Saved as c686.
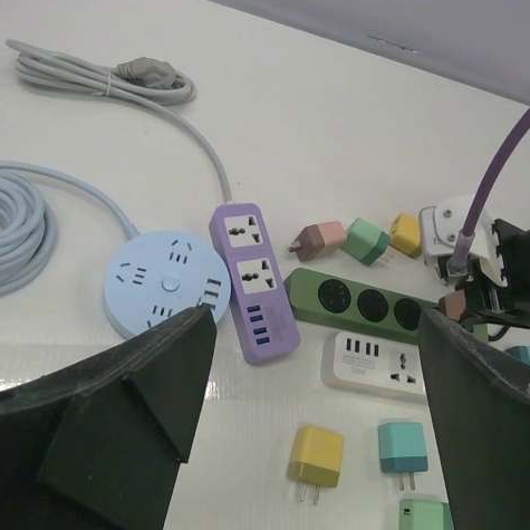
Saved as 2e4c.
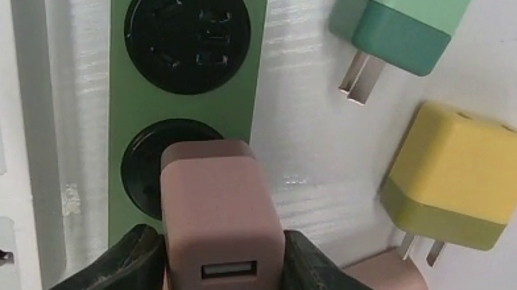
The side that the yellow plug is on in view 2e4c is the right.
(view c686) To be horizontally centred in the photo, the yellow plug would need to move left.
